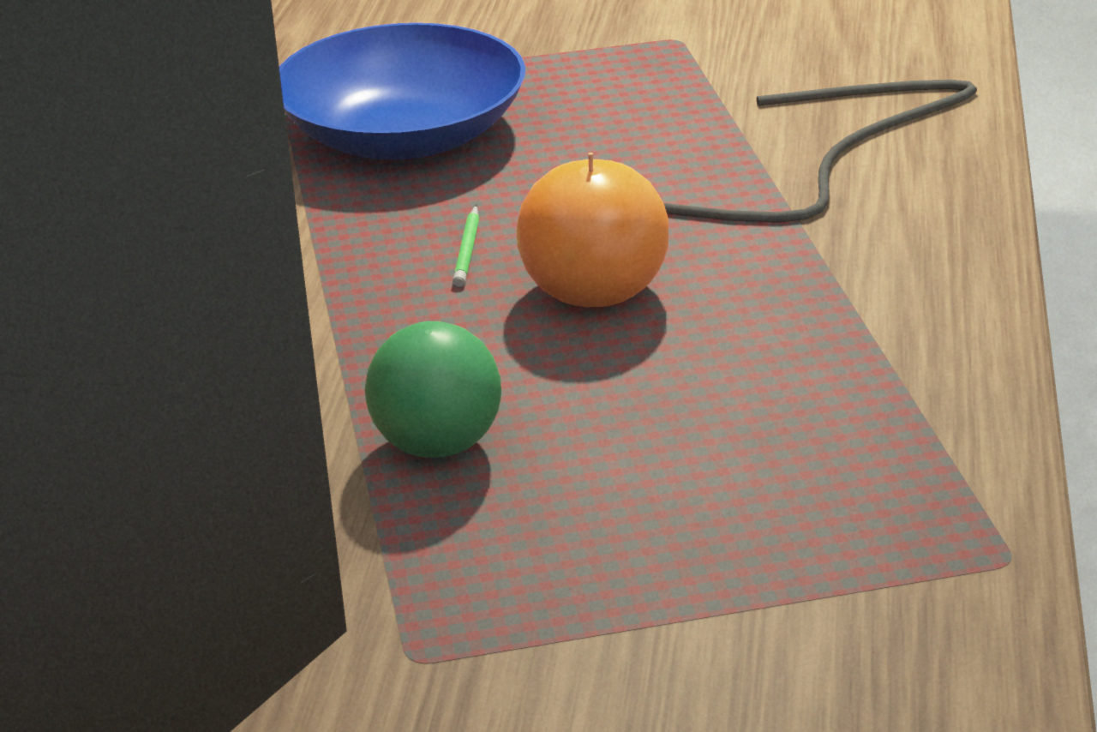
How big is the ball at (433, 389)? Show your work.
Real span ≈ 6.5 cm
Endpoints: (433, 321), (433, 457)
Span in the image = 457 − 321 = 136 px
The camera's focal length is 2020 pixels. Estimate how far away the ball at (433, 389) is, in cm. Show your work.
Distance from the camera = focal length × real span / span in the image = 2020 × 6.5 / 136 = 96.5 cm
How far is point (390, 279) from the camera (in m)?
1.15
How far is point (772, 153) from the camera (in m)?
1.25
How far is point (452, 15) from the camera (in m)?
1.45
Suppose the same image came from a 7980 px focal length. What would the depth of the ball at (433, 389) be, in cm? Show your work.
Distance from the camera = focal length × real span / span in the image = 7980 × 6.5 / 136 = 381.4 cm
